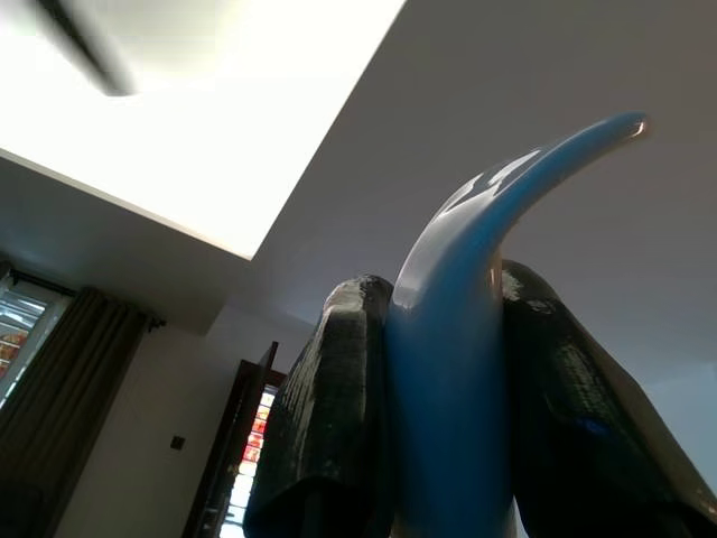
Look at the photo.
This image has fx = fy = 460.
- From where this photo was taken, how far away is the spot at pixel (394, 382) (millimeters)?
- About 68 millimetres.
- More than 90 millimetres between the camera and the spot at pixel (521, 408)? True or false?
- False.
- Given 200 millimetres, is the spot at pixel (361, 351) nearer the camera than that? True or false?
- True.
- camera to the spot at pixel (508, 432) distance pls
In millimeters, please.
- About 67 millimetres.
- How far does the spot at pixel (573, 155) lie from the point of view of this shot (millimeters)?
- About 69 millimetres.
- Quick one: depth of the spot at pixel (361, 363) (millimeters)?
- About 63 millimetres.
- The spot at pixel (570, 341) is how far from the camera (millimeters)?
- About 63 millimetres.
